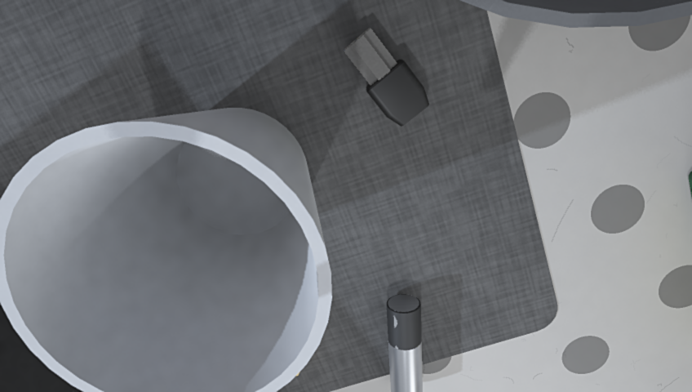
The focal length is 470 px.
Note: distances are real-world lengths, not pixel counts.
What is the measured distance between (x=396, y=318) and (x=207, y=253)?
7.9 centimetres

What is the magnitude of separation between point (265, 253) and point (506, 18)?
0.391 ft

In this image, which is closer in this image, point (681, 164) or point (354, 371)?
point (681, 164)

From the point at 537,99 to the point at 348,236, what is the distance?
0.09 meters

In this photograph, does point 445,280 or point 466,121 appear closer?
point 466,121

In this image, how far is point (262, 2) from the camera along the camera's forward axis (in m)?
0.16

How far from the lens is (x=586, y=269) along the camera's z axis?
19.7 centimetres

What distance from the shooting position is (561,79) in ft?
0.56

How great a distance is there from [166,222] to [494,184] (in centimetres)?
12.5

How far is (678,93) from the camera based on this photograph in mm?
172

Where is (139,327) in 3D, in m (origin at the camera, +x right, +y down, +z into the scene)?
(-0.059, 0.038, 0.134)

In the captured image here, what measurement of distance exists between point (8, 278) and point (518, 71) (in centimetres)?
16.5

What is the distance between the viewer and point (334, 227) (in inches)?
7.48

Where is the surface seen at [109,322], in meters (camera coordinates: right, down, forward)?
(-0.065, 0.035, 0.128)

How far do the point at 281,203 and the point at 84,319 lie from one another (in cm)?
7.9

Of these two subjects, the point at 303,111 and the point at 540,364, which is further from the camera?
the point at 540,364

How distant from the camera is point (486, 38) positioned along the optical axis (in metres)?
0.17

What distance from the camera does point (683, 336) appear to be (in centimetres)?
20.9

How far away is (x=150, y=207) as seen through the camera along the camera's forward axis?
6.30 inches

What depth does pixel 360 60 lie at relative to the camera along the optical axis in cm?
15.8

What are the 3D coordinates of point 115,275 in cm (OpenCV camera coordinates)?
(-6.8, 2.4, 13.8)
